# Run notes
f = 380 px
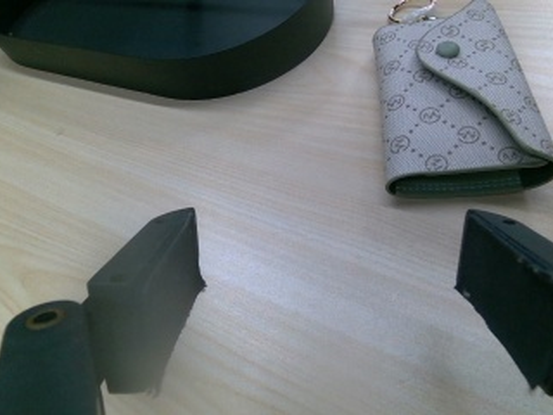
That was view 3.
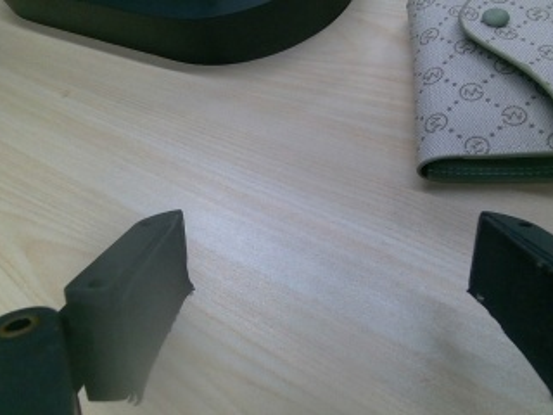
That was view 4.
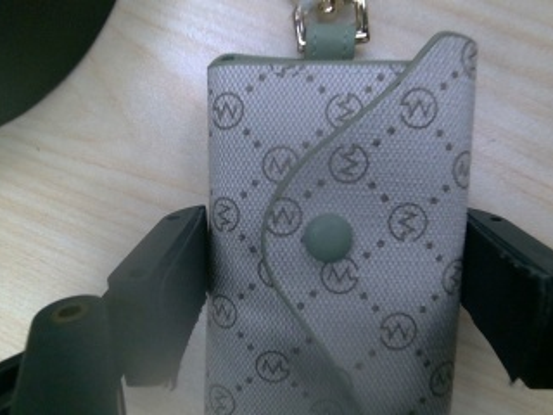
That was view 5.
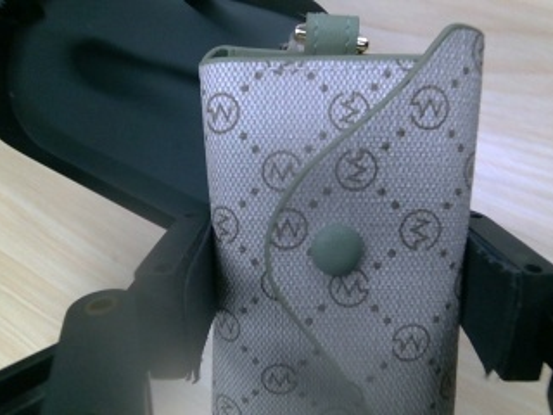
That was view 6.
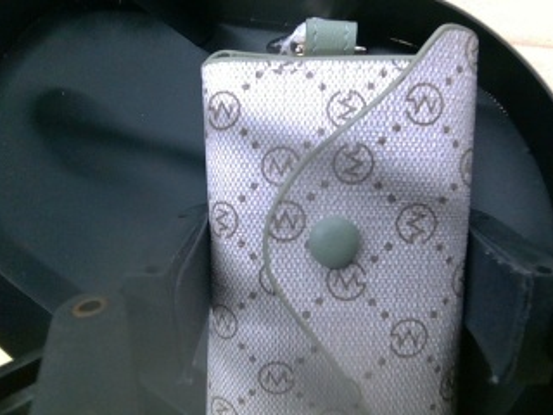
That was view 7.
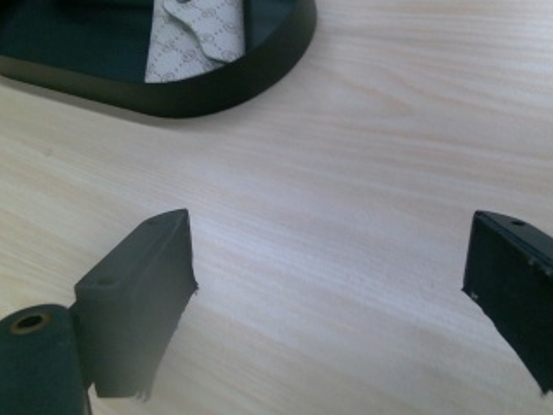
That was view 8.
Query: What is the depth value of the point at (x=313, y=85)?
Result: ~21.8 cm
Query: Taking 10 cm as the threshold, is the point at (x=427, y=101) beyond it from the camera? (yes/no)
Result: yes
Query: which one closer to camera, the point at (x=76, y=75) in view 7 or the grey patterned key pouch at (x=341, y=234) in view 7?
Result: the grey patterned key pouch at (x=341, y=234) in view 7
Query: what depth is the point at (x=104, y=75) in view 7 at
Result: ~18.1 cm
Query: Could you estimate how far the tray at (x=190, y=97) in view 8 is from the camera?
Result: ~21.4 cm
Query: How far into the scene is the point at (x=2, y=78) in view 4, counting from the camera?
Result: ~24.9 cm
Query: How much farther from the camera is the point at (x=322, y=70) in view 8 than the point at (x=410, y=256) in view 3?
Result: 7.5 cm
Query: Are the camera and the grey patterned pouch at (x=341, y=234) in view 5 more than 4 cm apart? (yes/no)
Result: yes
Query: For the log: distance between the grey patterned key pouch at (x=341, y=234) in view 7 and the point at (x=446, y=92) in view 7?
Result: ~3.3 cm
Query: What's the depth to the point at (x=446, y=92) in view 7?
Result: ~6.7 cm
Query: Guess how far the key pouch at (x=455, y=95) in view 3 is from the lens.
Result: ~15.7 cm
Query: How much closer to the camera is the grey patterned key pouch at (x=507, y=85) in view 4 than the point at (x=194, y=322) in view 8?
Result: 3.3 cm
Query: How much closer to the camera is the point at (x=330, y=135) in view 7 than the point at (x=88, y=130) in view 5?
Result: 4.2 cm
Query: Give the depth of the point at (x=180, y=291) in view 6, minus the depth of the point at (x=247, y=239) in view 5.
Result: -2.1 cm
